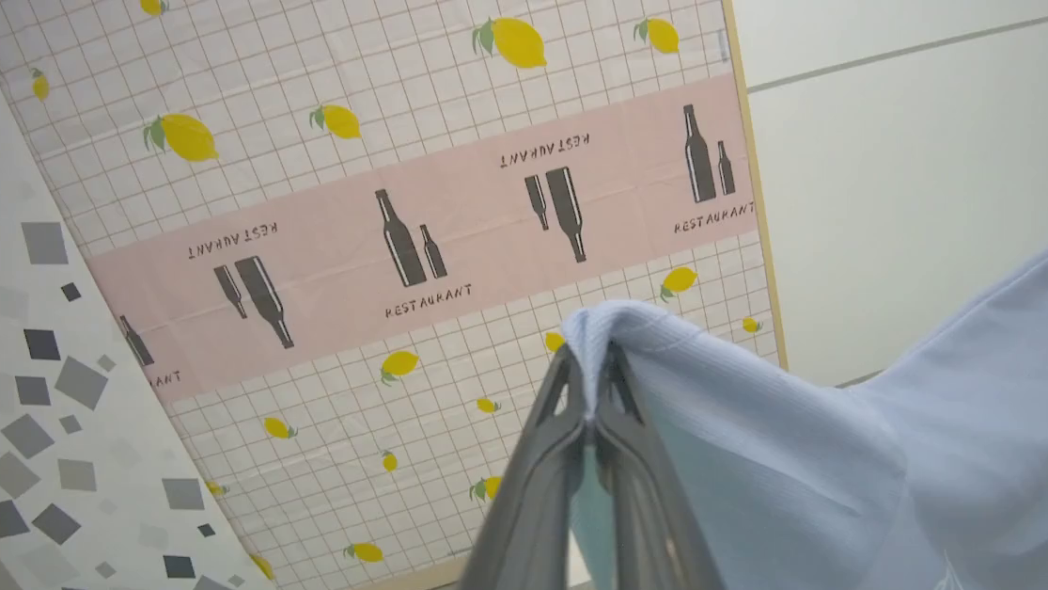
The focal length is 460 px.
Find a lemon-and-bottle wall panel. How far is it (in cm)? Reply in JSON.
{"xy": [347, 283], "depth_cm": 84.9}
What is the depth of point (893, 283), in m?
1.202
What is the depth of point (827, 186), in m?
1.109
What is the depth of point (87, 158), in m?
0.734
